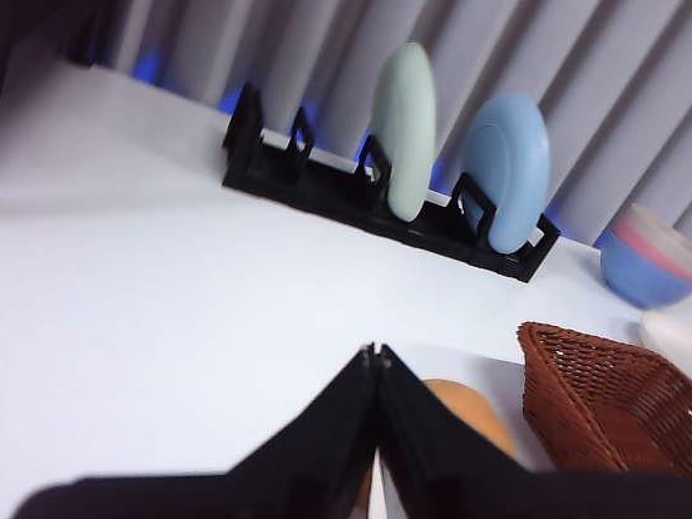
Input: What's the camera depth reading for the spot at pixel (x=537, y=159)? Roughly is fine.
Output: 24 in
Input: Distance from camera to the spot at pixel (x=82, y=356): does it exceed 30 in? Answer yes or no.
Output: No
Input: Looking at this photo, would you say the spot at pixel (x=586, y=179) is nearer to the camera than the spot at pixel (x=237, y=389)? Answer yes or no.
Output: No
